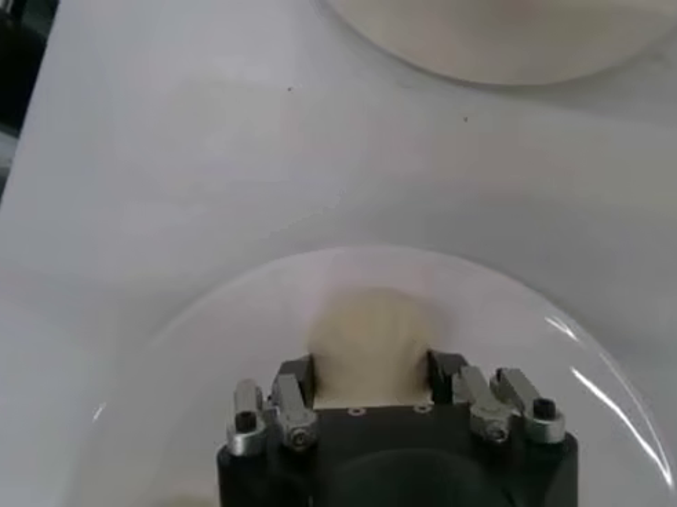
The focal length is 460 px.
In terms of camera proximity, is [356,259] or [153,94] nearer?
[356,259]

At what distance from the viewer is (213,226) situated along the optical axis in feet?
0.879

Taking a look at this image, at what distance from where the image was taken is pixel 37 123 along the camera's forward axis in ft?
0.914

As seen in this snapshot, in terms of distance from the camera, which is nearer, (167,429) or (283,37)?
(167,429)

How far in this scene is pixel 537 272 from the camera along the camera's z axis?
263 mm

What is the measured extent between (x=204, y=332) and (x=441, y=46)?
216 millimetres

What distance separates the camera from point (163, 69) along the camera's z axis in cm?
28.5

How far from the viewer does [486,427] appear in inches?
5.71

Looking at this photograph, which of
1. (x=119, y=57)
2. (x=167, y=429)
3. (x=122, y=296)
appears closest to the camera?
(x=167, y=429)

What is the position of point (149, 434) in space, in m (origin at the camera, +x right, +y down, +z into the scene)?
(-0.099, 0.095, 0.237)

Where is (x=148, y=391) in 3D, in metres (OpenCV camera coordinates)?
(-0.100, 0.073, 0.239)

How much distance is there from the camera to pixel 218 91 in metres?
0.283

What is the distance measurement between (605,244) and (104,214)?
0.979 ft

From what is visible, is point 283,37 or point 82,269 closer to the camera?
point 82,269

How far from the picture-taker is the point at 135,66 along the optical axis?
0.286 metres

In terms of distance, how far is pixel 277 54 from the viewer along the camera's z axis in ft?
0.943

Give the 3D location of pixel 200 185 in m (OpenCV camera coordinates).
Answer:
(-0.082, -0.040, 0.273)

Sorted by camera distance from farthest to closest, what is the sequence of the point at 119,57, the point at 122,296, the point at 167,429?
the point at 119,57 > the point at 122,296 > the point at 167,429

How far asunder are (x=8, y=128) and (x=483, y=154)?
0.759 meters

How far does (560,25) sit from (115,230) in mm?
295

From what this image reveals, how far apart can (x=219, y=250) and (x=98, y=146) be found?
3.87 inches

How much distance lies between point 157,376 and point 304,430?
129 mm

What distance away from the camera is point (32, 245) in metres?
0.265
